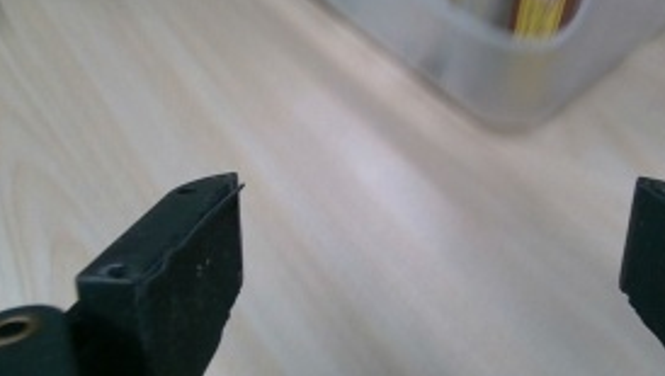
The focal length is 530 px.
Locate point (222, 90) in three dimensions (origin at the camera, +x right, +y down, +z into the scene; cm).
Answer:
(-4.6, -4.1, 22.5)

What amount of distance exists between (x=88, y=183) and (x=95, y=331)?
0.495 ft

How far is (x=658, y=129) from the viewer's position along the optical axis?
7.55 inches

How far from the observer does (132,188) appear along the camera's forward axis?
200 mm

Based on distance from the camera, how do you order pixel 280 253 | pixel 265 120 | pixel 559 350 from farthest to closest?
pixel 265 120
pixel 280 253
pixel 559 350

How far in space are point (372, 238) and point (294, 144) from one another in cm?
5.1

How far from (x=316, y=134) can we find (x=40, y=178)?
0.342 feet

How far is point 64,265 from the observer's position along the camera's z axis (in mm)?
184

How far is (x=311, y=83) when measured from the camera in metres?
0.221

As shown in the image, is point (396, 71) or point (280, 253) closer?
point (280, 253)

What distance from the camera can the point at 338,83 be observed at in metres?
0.220

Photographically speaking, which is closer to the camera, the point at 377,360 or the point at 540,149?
the point at 377,360

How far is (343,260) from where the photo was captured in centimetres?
17.4

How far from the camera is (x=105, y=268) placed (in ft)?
0.222

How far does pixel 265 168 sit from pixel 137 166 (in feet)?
0.162

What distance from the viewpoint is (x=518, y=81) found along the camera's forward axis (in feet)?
0.554

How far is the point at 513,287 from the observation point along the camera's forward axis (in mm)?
163

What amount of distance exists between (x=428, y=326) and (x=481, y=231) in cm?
3.8

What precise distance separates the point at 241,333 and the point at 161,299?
10.0cm

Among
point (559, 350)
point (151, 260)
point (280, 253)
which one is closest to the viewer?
point (151, 260)

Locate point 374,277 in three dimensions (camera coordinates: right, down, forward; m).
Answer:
(0.014, 0.029, 0.170)

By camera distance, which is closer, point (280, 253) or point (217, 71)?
point (280, 253)

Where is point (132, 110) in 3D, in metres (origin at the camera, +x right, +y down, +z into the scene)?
(-0.081, -0.032, 0.223)
